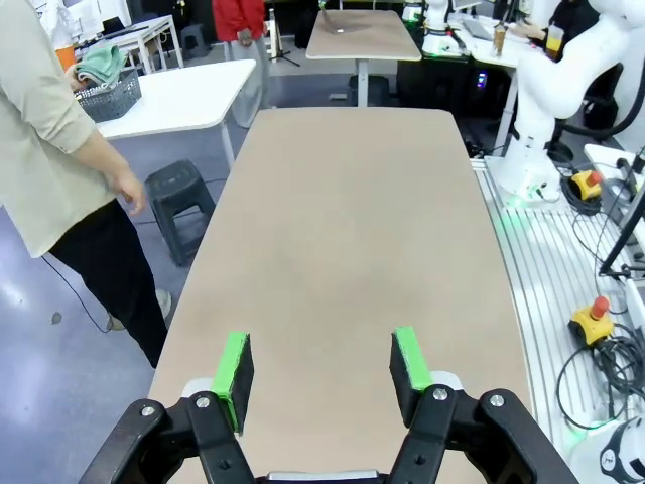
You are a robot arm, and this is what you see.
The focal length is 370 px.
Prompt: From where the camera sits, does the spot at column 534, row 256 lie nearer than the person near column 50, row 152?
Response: no

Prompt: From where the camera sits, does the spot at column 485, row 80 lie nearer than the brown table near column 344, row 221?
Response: no

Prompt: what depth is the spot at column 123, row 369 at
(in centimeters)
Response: 147.1cm

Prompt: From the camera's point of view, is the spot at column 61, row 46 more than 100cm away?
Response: yes

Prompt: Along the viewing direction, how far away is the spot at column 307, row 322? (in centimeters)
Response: 59.2cm

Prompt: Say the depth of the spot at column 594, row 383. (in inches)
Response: 23.1in

